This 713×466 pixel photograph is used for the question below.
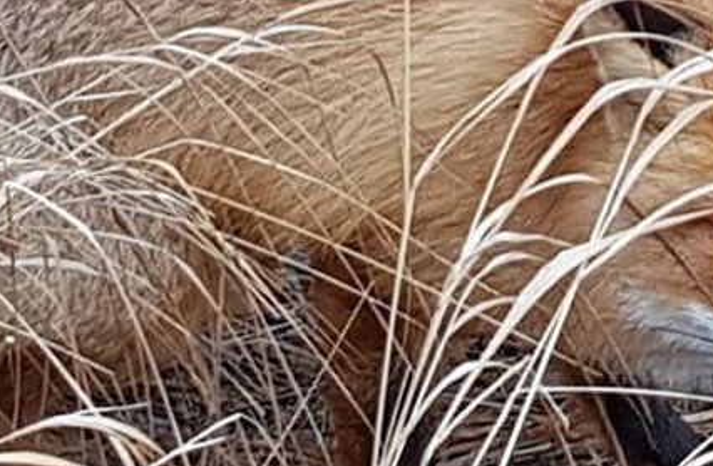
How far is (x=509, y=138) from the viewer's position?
2.99 meters

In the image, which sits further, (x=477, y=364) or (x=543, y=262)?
(x=543, y=262)

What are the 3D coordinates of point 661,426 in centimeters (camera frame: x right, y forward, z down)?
(49, 372, 31)

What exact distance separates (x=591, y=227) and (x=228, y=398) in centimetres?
100

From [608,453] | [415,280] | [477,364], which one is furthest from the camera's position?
[608,453]

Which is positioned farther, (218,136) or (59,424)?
(218,136)

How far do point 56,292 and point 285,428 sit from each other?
1.96 ft

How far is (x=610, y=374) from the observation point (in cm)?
356

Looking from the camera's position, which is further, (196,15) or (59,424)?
(196,15)

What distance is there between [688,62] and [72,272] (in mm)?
1009

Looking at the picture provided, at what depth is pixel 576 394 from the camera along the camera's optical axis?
392 cm

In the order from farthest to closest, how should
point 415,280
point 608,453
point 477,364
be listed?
point 608,453, point 415,280, point 477,364

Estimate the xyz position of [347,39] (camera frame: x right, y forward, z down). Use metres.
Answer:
(-0.01, 3.51, -0.29)

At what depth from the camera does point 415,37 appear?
351cm

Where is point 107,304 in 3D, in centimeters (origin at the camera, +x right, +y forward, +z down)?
(-37, 356, 11)

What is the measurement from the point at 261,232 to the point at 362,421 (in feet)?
1.40

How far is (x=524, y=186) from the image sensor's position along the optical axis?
2.83m

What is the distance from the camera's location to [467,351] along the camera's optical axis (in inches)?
160

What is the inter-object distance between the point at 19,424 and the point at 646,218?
1416 mm

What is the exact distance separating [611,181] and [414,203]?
28 cm

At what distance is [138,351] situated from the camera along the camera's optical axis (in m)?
3.77

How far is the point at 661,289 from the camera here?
333 cm

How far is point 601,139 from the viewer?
132 inches
